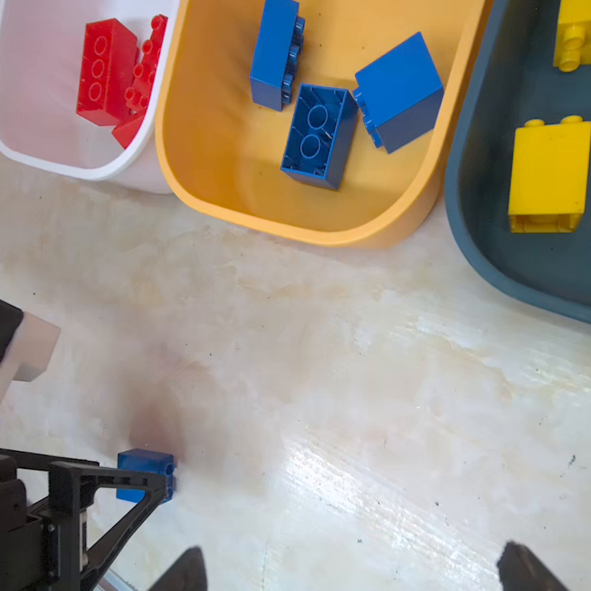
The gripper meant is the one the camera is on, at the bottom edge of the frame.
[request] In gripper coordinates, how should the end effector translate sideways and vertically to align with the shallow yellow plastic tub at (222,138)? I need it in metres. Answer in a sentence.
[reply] The in-plane displacement from the gripper axis to the shallow yellow plastic tub at (222,138) amounts to 0.082 m left and 0.080 m up.
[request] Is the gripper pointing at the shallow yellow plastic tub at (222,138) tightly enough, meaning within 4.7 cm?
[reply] no
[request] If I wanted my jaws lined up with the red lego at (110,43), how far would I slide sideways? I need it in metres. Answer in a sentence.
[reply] Lining my fingers up with the red lego at (110,43) takes a sideways move of 0.175 m left.
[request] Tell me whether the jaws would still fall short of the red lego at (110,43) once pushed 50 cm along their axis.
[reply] no
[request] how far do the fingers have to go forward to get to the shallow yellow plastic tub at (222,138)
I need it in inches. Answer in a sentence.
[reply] The axial distance from the jaws to the shallow yellow plastic tub at (222,138) is 9.0 in.
